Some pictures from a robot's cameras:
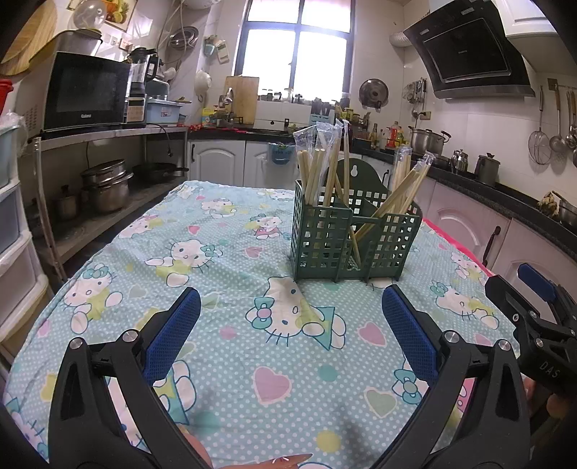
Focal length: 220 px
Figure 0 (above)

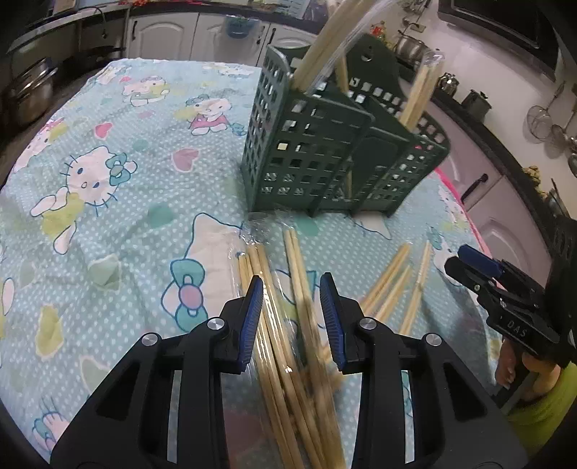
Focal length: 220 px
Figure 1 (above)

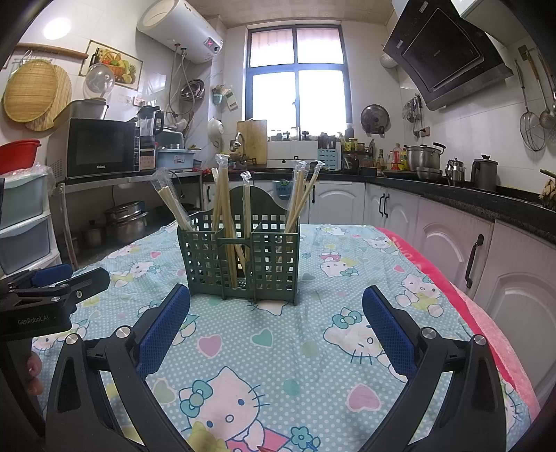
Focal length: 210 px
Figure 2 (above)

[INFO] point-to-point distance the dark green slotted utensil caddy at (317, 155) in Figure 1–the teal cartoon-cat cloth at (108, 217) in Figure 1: 16.6 centimeters
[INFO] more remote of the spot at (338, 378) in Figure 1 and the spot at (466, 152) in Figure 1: the spot at (466, 152) in Figure 1
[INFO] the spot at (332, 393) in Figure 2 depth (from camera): 14.3 centimeters
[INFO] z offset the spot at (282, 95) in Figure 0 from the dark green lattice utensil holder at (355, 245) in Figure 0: 150.3 centimeters
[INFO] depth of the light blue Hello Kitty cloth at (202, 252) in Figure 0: 32.4 centimeters
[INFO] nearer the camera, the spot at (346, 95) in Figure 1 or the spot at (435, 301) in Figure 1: the spot at (346, 95) in Figure 1
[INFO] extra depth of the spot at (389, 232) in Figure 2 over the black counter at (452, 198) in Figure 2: 21.1 centimeters
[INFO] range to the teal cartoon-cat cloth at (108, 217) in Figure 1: 13.2 centimeters
